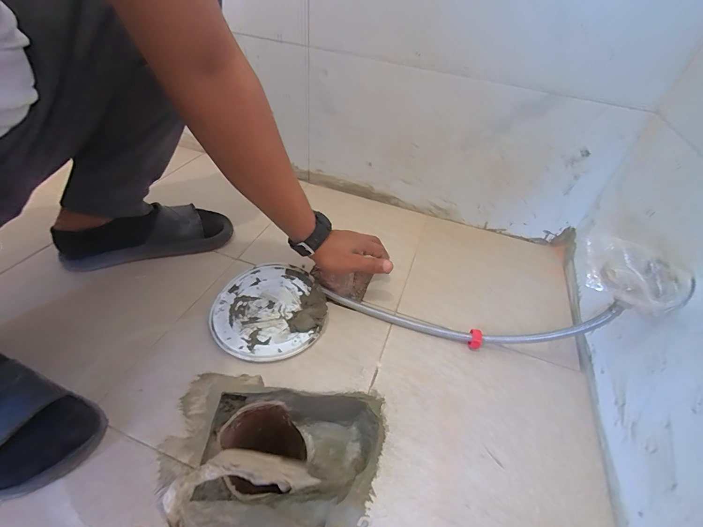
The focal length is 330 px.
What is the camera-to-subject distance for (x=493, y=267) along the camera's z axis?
643 mm

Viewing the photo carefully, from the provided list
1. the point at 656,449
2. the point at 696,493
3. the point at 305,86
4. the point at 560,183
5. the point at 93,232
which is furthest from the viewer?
the point at 305,86

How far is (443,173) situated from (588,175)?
25.8 cm

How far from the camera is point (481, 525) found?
324 millimetres

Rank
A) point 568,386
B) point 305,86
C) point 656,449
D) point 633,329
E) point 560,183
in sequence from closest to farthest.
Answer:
point 656,449 → point 633,329 → point 568,386 → point 560,183 → point 305,86

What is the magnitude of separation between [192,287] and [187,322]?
8.2cm

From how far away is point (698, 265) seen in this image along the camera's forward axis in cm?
34.0

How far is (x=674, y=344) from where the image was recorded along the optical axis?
34.1 centimetres

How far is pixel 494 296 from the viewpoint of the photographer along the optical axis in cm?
58.3

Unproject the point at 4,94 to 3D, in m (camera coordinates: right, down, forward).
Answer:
(-0.289, -0.141, 0.271)

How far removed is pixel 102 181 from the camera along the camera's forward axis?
1.629 feet

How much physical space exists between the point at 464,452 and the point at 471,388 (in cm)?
8.5

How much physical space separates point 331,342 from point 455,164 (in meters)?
0.446

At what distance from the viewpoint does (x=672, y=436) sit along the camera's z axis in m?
0.309

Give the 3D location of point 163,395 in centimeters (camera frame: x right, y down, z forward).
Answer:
(-23.2, 16.3, 40.1)

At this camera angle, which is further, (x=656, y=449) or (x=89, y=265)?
(x=89, y=265)

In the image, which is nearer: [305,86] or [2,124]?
[2,124]

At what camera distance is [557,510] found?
1.117 ft

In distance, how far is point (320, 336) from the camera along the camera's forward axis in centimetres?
48.3

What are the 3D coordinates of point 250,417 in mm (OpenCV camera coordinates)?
(-135, 208, 437)

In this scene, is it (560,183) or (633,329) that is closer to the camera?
(633,329)

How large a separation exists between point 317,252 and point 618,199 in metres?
0.534

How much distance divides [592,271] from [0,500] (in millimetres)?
639
